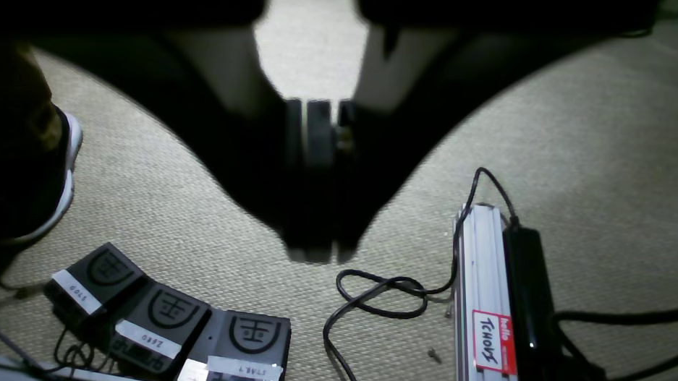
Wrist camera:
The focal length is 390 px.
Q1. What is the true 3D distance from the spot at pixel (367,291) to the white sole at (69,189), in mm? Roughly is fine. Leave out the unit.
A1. 548

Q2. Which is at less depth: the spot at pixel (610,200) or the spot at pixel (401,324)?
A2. spot at pixel (401,324)

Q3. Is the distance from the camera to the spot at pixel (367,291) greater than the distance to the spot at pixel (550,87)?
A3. no

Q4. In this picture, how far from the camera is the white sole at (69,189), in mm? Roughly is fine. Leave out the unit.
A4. 655

